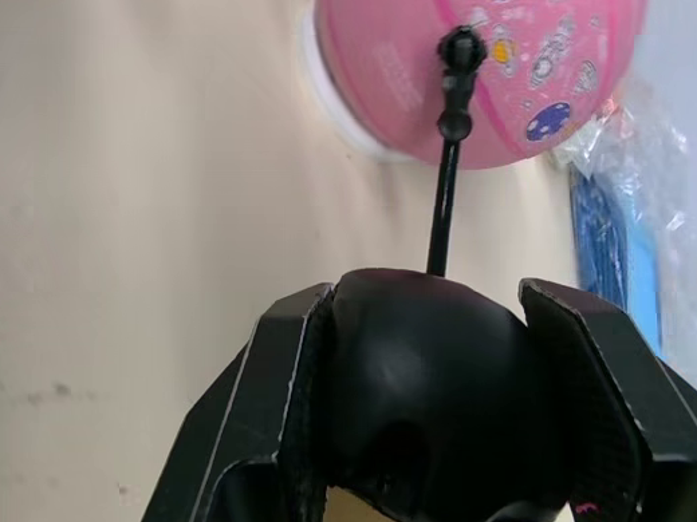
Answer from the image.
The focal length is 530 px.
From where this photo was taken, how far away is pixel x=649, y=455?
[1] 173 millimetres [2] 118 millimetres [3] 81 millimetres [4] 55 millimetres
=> 4
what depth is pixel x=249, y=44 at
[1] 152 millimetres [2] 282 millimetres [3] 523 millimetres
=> 2
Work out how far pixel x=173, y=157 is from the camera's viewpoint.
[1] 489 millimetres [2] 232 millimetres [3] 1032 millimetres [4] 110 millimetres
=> 2
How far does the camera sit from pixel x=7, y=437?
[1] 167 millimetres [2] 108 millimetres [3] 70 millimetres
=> 1
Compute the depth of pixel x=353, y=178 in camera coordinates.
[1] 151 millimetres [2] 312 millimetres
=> 2
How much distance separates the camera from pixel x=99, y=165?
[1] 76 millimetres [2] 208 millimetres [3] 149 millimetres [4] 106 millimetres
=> 2
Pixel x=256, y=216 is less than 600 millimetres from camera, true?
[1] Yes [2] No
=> 1
